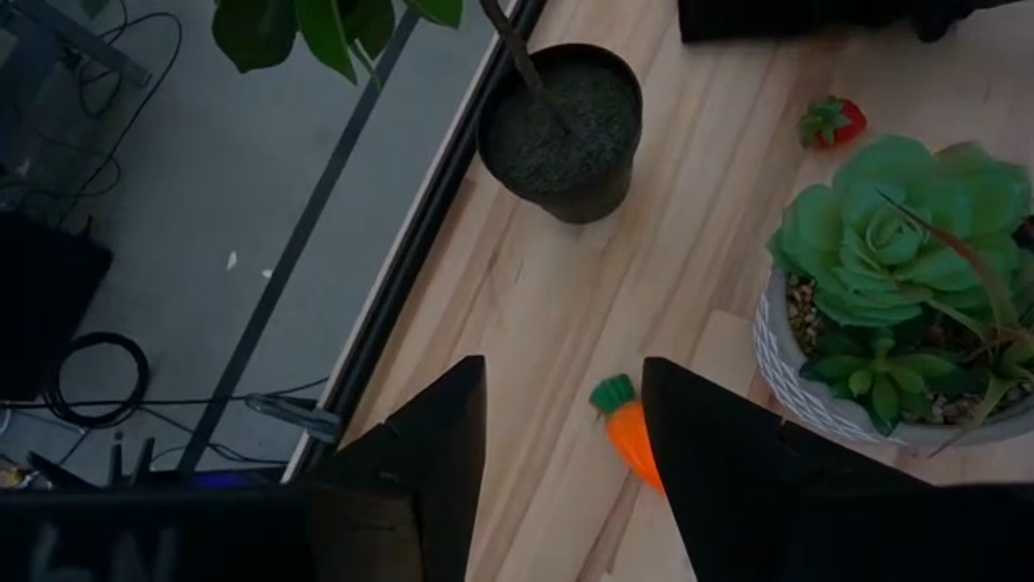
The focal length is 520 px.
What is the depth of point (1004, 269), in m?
0.20
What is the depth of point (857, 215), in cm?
23.6
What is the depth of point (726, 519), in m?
0.07
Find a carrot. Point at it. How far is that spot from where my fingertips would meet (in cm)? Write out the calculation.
Where the fingertips would meet: pixel (569, 387), depth ~ 11.0 cm
Carrot: pixel (611, 398), depth ~ 36.8 cm
Forward = object depth - fingertip depth = 36.8 - 11.0 = 25.8 cm
Right of the fingertips ~ 5.4 cm
Down from the fingertips ~ 5.3 cm
Distance = sqrt(forward**2 + right**2 + down**2) = sqrt(25.8**2 + 5.4**2 + 5.3**2) = 26.9 cm
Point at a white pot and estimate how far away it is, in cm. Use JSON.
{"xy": [831, 414], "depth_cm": 25.2}
